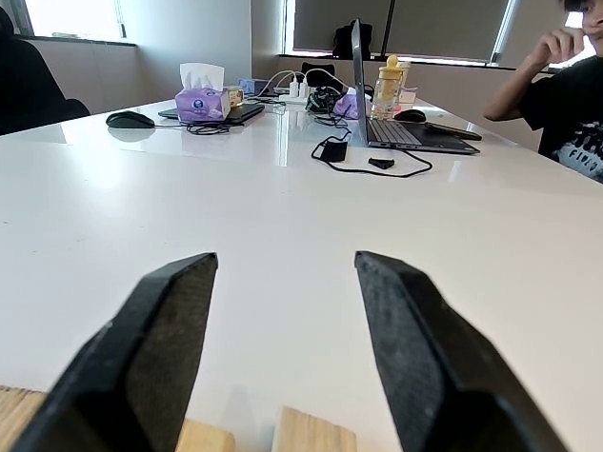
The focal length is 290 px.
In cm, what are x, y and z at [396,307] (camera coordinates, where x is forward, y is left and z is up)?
(6.9, -2.3, -2.0)

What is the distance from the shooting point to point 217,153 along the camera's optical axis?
0.542 meters

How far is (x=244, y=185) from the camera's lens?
418 millimetres

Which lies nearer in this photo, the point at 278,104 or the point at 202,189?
the point at 202,189

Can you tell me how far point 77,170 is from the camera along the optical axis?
0.421m

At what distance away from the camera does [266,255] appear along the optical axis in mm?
268

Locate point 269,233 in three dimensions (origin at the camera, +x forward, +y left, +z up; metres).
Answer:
(0.304, 0.034, -0.008)

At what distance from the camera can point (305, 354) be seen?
176 mm

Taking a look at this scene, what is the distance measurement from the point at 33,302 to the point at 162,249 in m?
0.096

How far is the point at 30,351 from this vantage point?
166mm

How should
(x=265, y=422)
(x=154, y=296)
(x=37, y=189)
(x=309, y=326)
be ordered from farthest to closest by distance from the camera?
(x=37, y=189) → (x=309, y=326) → (x=265, y=422) → (x=154, y=296)

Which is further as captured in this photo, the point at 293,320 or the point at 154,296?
the point at 293,320

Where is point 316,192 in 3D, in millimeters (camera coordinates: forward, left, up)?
(410, -21, 47)

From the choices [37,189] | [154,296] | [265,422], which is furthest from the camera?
[37,189]

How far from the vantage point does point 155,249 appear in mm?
265

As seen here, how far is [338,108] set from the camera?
38.52 inches

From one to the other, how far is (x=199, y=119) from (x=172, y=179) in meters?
0.378

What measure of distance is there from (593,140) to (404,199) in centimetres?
60.2

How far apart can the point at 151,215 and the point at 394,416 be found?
12.62 inches

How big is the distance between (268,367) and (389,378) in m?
0.112

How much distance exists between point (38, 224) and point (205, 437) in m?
0.295

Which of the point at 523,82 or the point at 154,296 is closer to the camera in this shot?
the point at 154,296

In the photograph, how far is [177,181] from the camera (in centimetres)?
41.3
